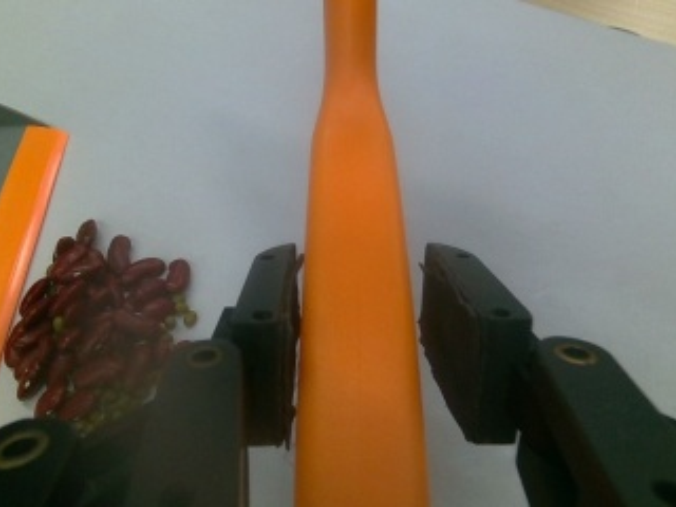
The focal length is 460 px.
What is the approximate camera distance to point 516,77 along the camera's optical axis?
24.3 centimetres

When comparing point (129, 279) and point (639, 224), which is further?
point (639, 224)

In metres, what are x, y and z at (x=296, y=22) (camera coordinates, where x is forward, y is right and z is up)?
(0.267, -0.024, 0.136)

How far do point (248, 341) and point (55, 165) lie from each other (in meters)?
0.176

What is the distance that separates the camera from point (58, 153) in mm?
201

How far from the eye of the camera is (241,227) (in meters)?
0.183

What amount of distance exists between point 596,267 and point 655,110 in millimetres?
109

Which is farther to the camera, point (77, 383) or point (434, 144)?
point (434, 144)

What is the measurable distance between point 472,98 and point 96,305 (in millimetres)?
195

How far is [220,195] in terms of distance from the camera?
0.192 metres

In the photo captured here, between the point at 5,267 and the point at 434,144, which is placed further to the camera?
the point at 434,144

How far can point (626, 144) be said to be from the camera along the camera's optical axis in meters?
0.217

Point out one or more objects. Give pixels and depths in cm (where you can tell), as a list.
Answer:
- beans [102,317]: 15.1 cm
- handle [355,212]

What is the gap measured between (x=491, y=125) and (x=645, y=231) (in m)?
0.080

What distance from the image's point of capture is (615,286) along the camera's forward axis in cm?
17.4

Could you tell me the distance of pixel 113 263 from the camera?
0.170 metres

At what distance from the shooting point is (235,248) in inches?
6.98

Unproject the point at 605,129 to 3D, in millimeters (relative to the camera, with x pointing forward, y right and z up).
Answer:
(223, 127, 59)
